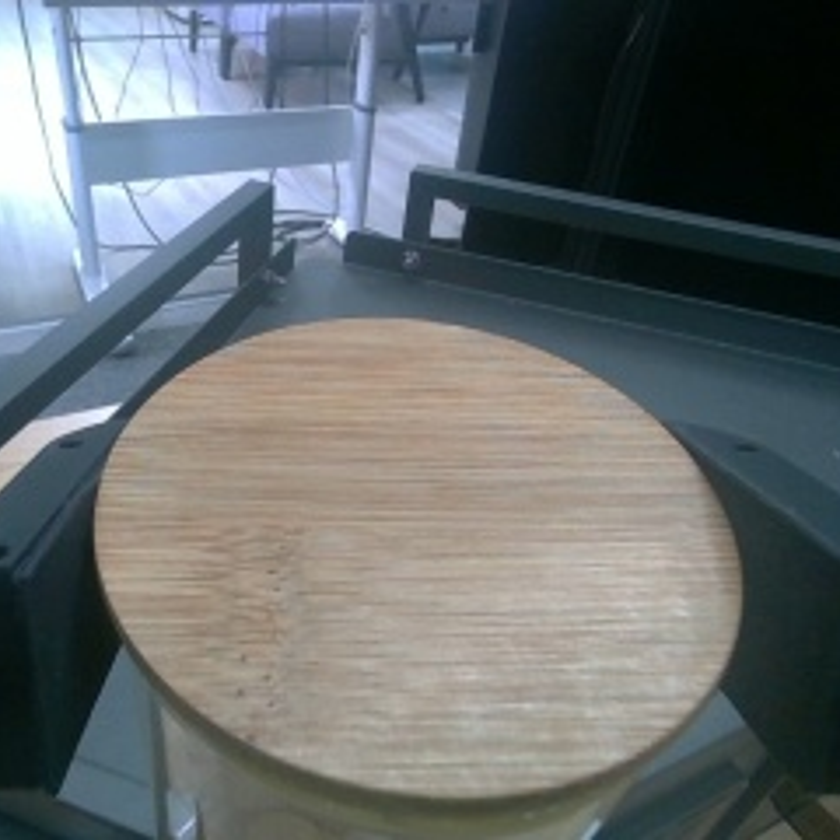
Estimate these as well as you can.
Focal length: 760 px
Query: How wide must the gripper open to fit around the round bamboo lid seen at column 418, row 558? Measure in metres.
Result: Approximately 0.063 metres.
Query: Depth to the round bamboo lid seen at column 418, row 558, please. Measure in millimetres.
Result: It's 74 millimetres away.
